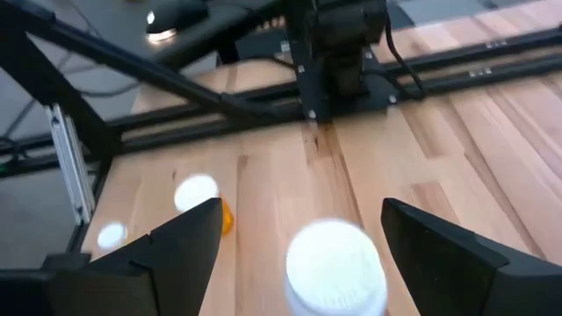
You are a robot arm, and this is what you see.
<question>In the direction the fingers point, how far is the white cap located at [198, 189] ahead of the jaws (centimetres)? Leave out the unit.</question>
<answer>15.9</answer>
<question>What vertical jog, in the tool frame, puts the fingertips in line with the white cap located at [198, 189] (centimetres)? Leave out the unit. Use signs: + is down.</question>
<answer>7.0</answer>
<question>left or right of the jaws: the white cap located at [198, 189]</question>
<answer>left</answer>
